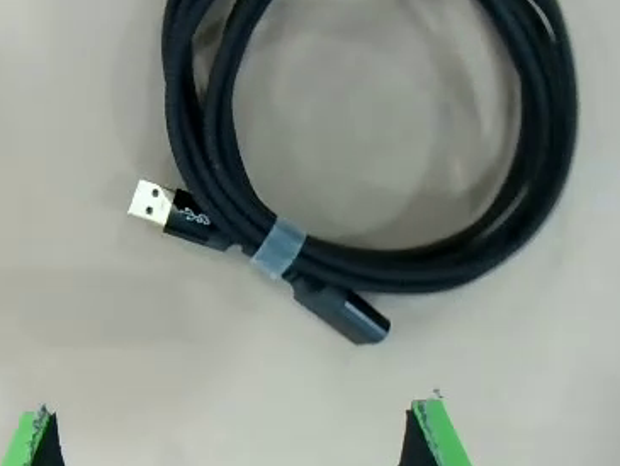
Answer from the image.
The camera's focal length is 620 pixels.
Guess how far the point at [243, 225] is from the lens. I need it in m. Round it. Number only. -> 0.18
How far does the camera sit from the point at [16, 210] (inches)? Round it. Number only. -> 7
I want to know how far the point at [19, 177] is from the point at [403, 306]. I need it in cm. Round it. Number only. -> 14
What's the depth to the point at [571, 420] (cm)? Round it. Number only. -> 24
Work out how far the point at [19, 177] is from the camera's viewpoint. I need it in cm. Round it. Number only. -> 19
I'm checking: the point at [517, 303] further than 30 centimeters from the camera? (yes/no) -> No
